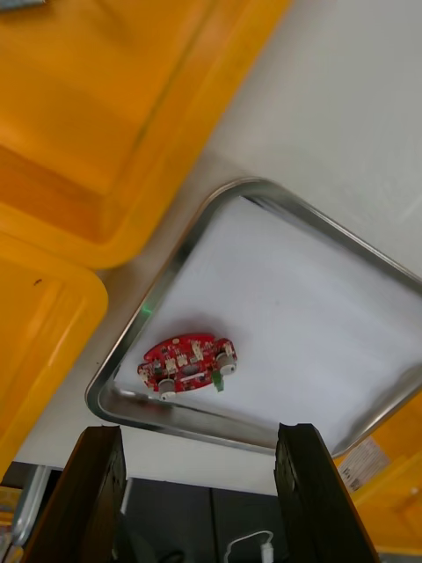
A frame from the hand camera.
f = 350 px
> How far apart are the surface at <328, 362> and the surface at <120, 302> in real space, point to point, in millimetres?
238 millimetres
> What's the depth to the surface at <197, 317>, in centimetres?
30.9 centimetres
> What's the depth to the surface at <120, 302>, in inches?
11.3 inches
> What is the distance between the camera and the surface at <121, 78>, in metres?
0.204 metres
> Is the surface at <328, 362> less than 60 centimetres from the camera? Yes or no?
yes
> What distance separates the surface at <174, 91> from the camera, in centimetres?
20.1 centimetres
